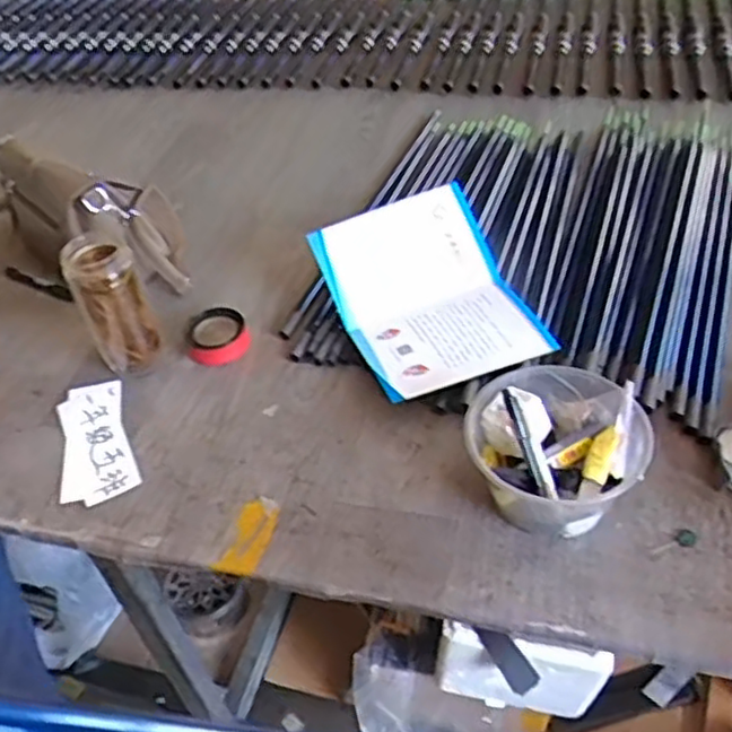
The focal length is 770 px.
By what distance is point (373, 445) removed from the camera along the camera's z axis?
84.2 centimetres

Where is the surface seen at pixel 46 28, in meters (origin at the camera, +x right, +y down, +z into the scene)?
(-0.785, -0.830, 1.897)

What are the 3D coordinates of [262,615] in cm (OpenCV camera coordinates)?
(-18.3, 44.1, 136.5)

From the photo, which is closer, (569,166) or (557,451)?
(557,451)

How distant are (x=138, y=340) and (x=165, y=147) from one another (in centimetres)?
56.9

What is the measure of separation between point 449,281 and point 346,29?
999 millimetres

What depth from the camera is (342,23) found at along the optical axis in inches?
69.37

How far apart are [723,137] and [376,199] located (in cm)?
59.6

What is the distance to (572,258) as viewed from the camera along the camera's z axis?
1544 mm

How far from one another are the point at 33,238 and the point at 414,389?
66.1 cm

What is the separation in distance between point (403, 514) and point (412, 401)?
0.138 m

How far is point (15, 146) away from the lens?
3.616ft

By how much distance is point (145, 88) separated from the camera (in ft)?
5.216

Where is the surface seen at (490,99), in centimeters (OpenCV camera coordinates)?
(23.8, -50.6, 146.8)

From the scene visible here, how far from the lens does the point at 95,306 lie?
2.890ft

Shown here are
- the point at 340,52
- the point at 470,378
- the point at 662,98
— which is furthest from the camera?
the point at 340,52

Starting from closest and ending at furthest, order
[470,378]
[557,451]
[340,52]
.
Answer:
[557,451]
[470,378]
[340,52]

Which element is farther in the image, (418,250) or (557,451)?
(418,250)

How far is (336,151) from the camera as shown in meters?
1.387

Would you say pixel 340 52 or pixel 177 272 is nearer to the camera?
pixel 177 272

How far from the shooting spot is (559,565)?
28.50 inches

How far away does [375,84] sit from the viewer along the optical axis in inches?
60.25

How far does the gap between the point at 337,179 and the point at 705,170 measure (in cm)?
64.8
